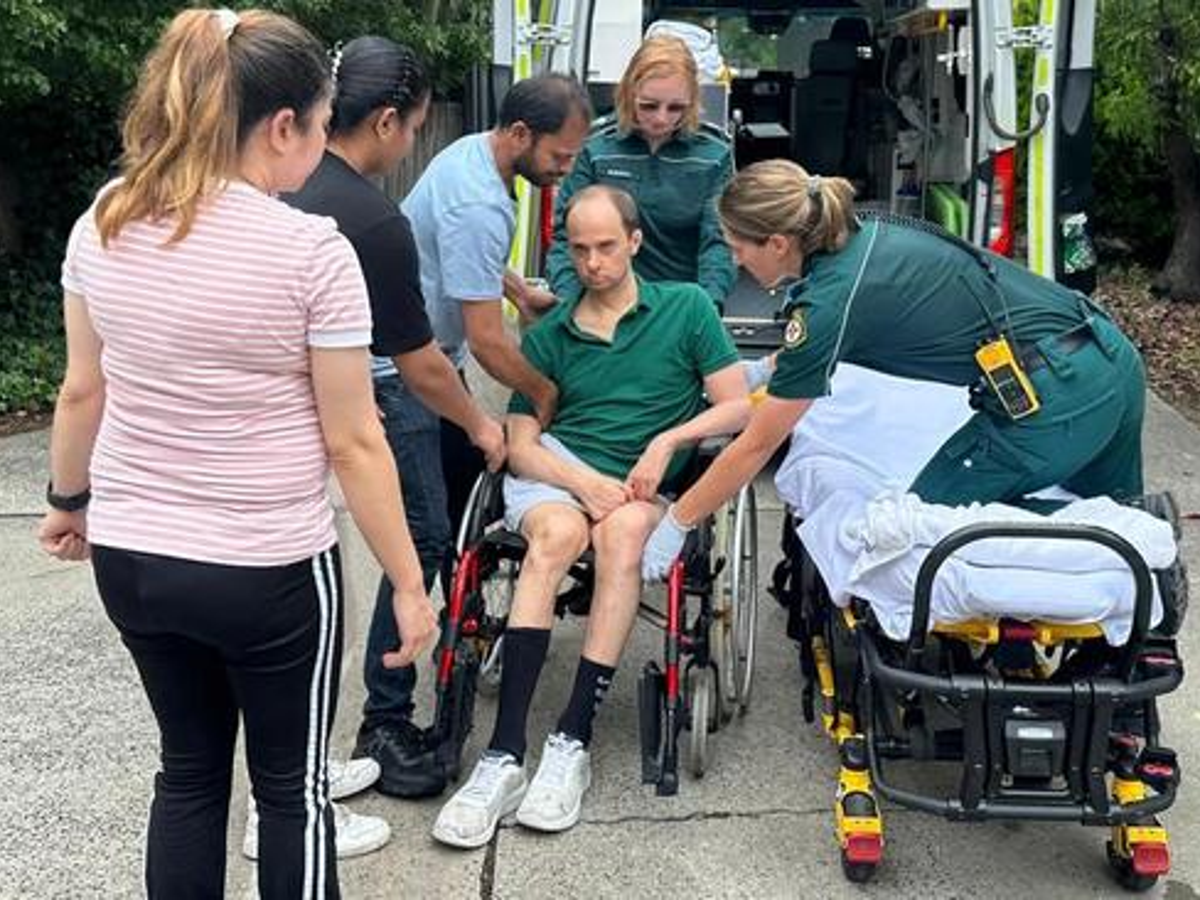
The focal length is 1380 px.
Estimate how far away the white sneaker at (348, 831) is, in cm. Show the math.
Opposite edges: (243, 831), (392, 833)
Real size across the line of sight ≈ 30.7 cm
Size in the image = sqrt((392 - 243)^2 + (833 - 831)^2) = 149 px
Depth = focal length * real size / size in the image = 1380 * 30.7 / 149 = 284.3 cm
